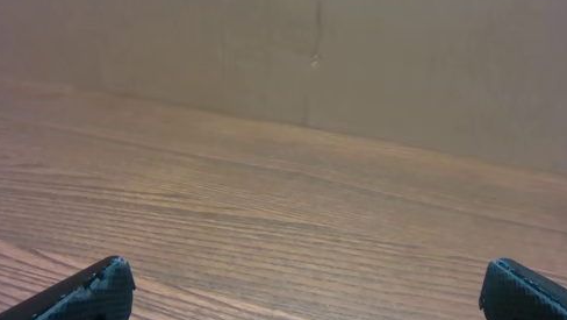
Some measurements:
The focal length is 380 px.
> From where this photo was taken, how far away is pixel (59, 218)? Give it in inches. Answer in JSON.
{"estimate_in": 15.6}
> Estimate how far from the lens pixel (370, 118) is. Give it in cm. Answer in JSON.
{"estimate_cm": 60.8}
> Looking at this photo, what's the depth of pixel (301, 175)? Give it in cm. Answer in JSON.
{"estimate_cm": 50.6}
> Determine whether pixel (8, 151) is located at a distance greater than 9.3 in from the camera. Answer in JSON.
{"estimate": true}
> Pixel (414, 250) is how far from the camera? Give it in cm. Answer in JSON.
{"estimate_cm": 38.9}
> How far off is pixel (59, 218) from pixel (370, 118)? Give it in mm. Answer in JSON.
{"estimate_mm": 442}
